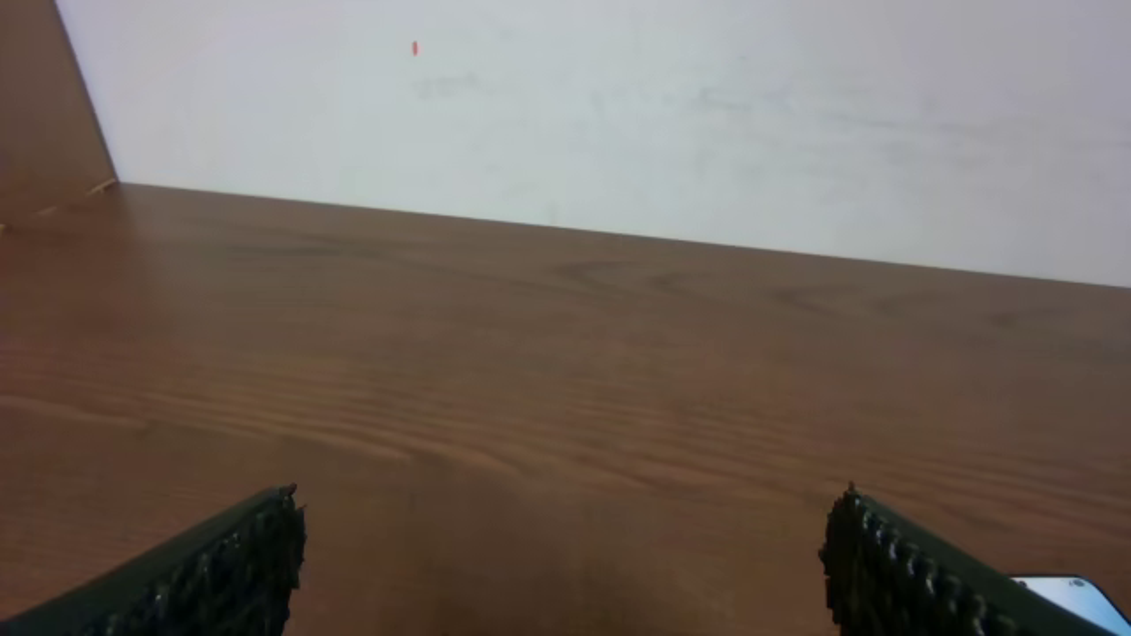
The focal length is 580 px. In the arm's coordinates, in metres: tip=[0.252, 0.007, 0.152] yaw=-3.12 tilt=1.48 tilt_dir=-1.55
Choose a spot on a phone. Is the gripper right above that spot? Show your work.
Phone: pixel (1073, 592)
Where the gripper would land: below the picture
Gap right in the picture ≈ 0.250 m
Gap up in the picture ≈ 0.100 m
Picture right, in the arm's axes = (cos(yaw), sin(yaw)) = (cos(-3.12), sin(-3.12)) = (-1.000, -0.022)
Picture up, in the arm's axes = (-sin(yaw), cos(yaw)) = (0.022, -1.000)
Move = gap right · picture right + gap up · picture up = 0.250 · (-1.000, -0.022) + 0.100 · (0.022, -1.000) = (-0.248, -0.106) m
Goal = tip + move = (0.252, 0.007) + (-0.248, -0.106) = (0.004, -0.099) m
Length of the move = √((-0.248)² + (-0.106)²) = 0.270 m
Lined up (within 0.02 m)? 0.270 ≥ 0.02, so no
